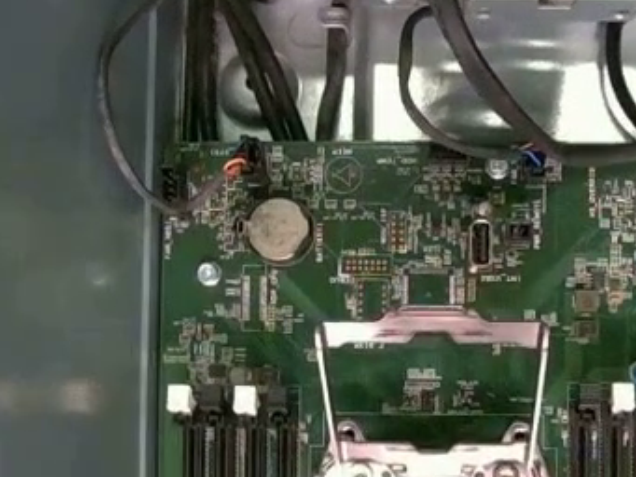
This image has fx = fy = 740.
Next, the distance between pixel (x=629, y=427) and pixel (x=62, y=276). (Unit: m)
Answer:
About 0.168m.
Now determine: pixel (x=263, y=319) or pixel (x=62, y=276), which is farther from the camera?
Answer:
Pixel (x=263, y=319).
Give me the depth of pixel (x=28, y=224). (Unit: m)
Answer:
About 0.186m.
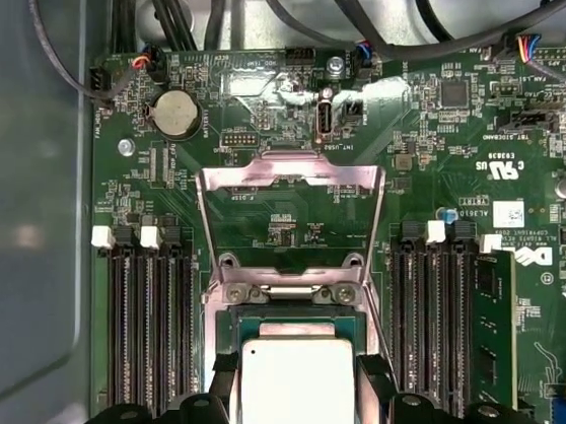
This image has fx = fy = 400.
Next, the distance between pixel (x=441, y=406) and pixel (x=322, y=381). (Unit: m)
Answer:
About 0.061m.
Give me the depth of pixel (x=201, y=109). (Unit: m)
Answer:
About 0.180m.
